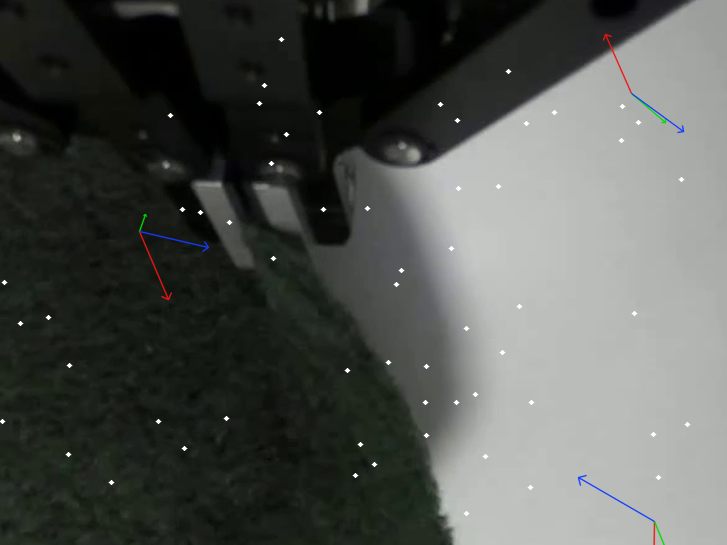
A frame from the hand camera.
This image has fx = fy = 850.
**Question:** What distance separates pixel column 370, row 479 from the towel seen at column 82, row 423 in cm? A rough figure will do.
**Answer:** 6

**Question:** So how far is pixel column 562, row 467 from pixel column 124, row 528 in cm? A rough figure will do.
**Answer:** 9

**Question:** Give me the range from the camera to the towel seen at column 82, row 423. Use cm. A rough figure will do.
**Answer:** 17

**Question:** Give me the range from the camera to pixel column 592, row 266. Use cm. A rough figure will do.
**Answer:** 18

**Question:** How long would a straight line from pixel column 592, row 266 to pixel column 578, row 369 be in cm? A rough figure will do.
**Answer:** 2

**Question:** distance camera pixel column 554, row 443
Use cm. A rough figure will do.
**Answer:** 18

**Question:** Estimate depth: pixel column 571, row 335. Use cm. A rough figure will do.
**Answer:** 18

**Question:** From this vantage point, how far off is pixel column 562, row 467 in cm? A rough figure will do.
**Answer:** 18

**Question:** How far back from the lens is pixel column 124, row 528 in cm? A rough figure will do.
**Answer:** 17

